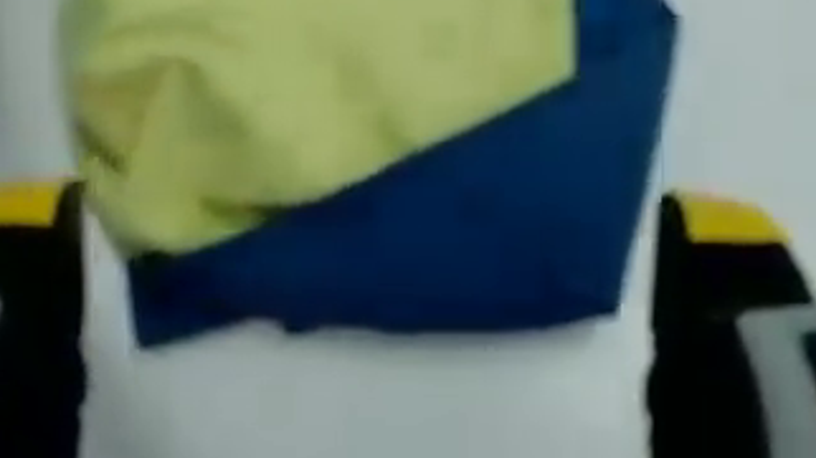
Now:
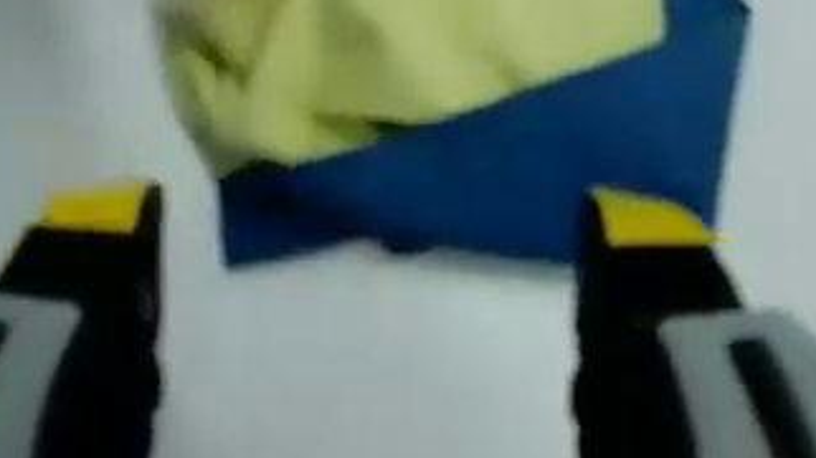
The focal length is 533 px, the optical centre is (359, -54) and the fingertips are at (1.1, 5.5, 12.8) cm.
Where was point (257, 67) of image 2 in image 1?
[135, 163]
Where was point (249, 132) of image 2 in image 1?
[138, 226]
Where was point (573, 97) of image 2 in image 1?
[473, 150]
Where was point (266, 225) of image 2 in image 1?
[170, 309]
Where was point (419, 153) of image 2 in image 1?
[308, 231]
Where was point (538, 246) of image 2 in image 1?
[443, 312]
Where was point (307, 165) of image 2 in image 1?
[197, 254]
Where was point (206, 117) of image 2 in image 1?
[104, 210]
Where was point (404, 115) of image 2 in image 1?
[284, 196]
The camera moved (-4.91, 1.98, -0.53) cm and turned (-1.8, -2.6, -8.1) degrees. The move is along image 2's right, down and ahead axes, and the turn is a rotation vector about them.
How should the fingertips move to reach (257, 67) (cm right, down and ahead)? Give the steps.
Match in image 1: (135, 163)
Lens distortion: too large to triangulate
Depth ≈ 18.8 cm
Right of the camera ≈ -3.7 cm
Down from the camera ≈ 4.4 cm
Offset = (right, down, depth) − fingertips = (-3.7, 4.4, 18.8) − (1.1, 5.5, 12.8) = (-4.8, -1.1, 6.0) cm
Between the fingers? no
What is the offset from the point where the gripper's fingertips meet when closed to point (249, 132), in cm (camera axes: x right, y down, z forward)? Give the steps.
Match in image 1: (138, 226)
Lens distortion: too large to triangulate
Depth ≈ 18.1 cm
Right of the camera ≈ -4.0 cm
Down from the camera ≈ 6.7 cm
Offset = (right, down, depth) − fingertips = (-4.0, 6.7, 18.1) − (1.1, 5.5, 12.8) = (-5.1, 1.2, 5.3) cm
Between the fingers? no
